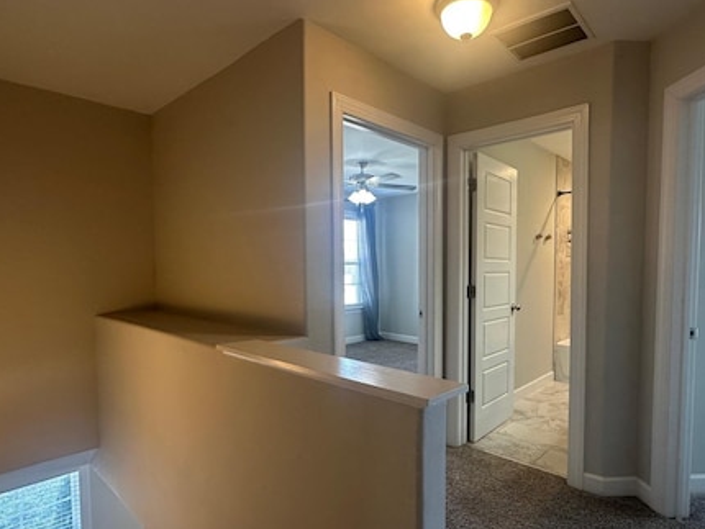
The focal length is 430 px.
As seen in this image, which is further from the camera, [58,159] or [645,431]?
[58,159]

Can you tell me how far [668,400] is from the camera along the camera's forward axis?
80.6 inches

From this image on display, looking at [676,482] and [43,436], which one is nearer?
[676,482]

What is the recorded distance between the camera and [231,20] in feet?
7.01

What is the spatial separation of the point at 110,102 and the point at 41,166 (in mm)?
613

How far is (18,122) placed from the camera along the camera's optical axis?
269 centimetres

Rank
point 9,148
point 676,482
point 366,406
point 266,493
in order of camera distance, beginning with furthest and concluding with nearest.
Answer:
point 9,148 → point 676,482 → point 266,493 → point 366,406

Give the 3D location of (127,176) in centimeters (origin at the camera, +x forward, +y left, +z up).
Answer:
(315, 157, 61)

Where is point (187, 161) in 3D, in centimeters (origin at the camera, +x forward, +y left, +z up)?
(288, 105, 65)

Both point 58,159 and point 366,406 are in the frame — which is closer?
point 366,406

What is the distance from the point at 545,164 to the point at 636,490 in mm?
3114

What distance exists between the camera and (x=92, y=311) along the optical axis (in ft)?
9.73

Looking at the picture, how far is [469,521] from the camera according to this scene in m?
2.08

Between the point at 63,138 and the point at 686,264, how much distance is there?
11.9 ft

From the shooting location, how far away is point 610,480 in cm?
223

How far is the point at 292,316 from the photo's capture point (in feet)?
6.87

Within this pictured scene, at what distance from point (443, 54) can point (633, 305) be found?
1.73 metres

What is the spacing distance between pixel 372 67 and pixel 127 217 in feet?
6.51

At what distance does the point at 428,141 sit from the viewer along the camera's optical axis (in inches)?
112

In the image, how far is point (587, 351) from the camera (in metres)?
2.32

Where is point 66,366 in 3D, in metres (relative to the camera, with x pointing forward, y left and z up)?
(2.87, 1.85, -0.67)

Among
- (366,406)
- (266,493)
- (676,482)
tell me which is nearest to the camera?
(366,406)

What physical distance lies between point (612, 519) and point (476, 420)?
1091 mm
